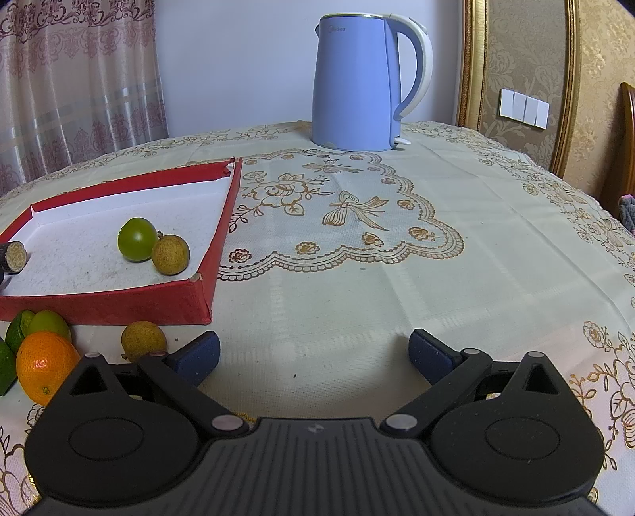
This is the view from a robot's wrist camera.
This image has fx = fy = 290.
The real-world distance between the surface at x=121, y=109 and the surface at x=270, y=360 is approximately 130.9 centimetres.
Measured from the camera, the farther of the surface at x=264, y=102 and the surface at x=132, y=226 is the surface at x=264, y=102.
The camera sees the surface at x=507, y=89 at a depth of 62.1 centimetres.
